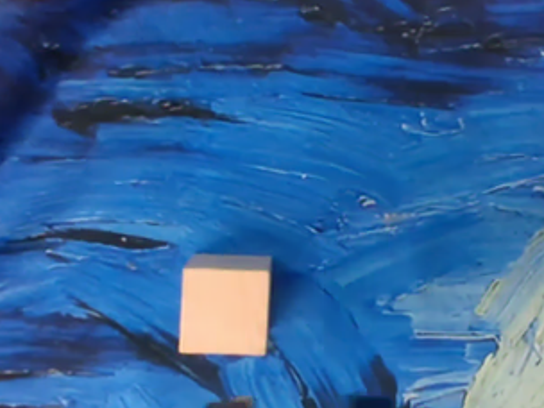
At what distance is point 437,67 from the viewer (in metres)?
0.291

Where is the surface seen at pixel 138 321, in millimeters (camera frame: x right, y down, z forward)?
(-50, 44, 306)

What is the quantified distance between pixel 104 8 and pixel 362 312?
0.146m

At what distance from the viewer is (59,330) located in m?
0.307

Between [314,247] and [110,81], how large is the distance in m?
0.096

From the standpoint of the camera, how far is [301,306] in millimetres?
303

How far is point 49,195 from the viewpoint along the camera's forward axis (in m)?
0.301

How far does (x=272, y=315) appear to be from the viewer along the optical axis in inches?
11.95

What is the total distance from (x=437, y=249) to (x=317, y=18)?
0.096 meters

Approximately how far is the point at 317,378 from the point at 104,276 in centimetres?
8.8

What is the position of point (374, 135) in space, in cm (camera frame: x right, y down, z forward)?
(3.8, -2.5, 29.5)

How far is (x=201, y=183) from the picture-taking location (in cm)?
29.9

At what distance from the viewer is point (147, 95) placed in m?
0.295

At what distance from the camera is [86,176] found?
11.80 inches

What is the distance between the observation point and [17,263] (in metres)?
0.305

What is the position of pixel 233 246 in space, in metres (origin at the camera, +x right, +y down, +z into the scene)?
(-0.014, 0.016, 0.301)

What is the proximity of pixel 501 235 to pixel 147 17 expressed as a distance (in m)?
0.152

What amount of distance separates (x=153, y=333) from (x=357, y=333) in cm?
7.6
